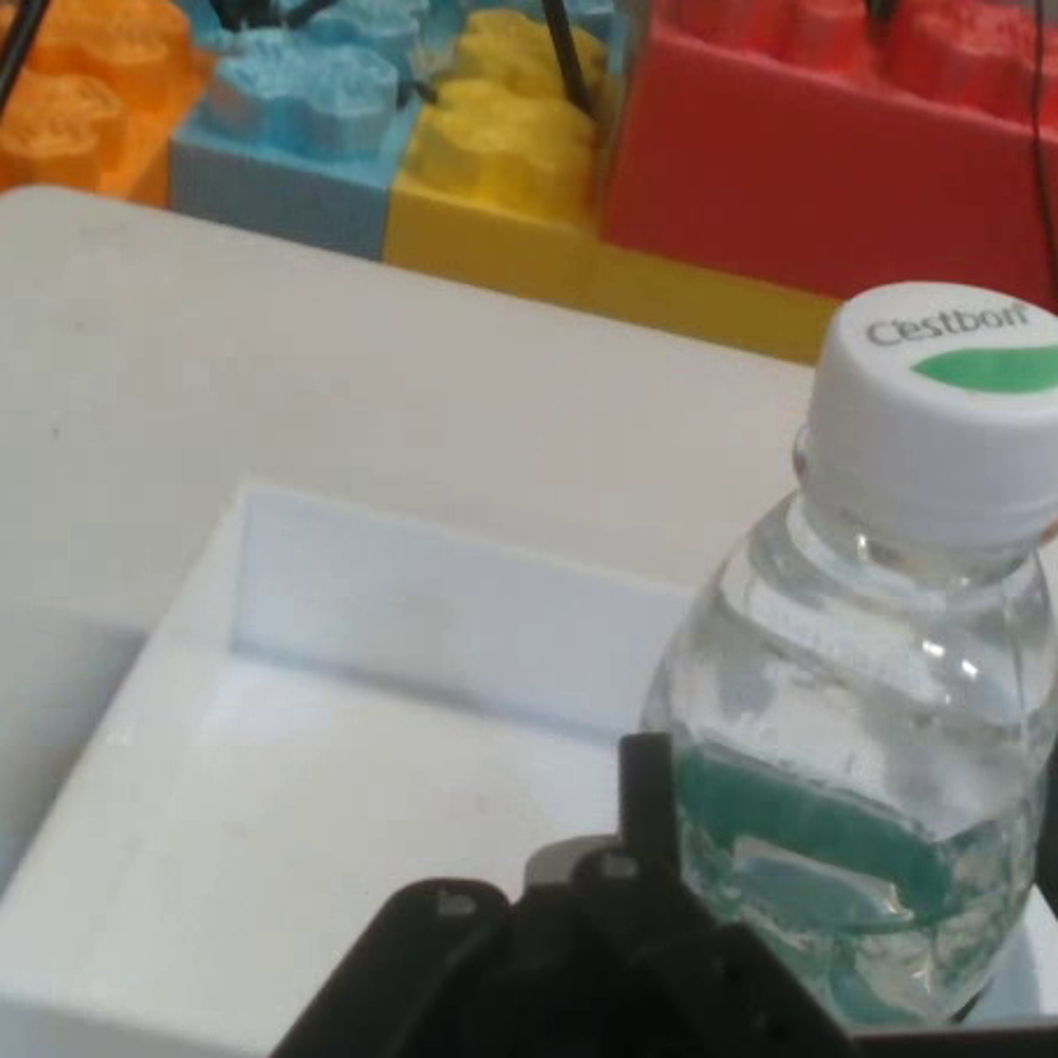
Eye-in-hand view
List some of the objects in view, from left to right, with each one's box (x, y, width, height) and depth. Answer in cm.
blue toy block: [170, 30, 249, 229]; 98.0 cm
yellow toy block: [385, 9, 221, 296]; 99.6 cm
yellow toy block: [583, 245, 256, 121]; 101.9 cm

